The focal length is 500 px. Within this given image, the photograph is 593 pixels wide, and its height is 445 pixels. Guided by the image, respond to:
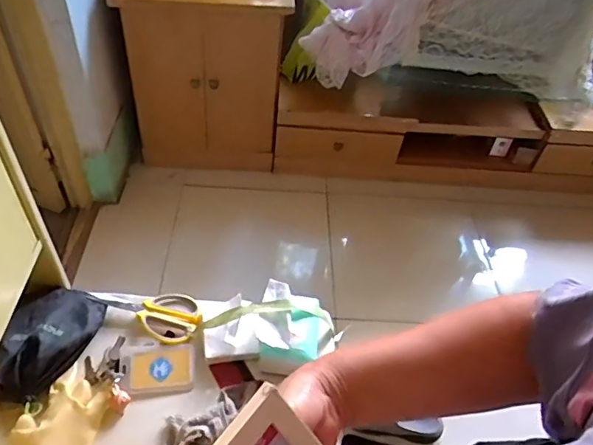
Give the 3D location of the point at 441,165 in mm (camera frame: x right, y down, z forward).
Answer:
(644, -254, 2223)

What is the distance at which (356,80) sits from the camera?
1926 mm

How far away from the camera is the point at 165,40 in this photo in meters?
1.82

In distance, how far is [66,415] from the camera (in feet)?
2.26

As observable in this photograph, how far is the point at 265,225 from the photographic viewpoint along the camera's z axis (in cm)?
234.7

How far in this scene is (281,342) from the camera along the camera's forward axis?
78.5cm

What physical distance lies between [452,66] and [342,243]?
1042 millimetres

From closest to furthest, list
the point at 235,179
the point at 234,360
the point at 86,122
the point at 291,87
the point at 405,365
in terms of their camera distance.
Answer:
the point at 405,365 → the point at 234,360 → the point at 86,122 → the point at 291,87 → the point at 235,179

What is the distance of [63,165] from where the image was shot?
190.8 cm

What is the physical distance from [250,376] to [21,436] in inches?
12.80

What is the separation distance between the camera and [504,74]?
1871 mm

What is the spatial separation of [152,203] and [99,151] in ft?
1.21

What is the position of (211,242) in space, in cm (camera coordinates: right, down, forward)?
(-40.9, 9.5, 236.0)

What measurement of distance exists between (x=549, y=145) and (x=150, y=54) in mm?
1655

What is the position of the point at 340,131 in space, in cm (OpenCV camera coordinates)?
(18.2, -37.8, 205.9)

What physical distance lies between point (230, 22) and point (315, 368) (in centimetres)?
155.7

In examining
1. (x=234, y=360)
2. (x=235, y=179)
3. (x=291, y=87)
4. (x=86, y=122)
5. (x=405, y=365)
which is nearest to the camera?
(x=405, y=365)

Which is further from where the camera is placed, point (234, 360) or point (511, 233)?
point (511, 233)

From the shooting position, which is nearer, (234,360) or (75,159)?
(234,360)

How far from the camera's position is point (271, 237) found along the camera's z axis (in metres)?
2.39

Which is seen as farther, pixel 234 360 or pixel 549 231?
pixel 549 231

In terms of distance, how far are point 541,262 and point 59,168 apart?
7.722 feet

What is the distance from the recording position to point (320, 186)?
7.524 ft
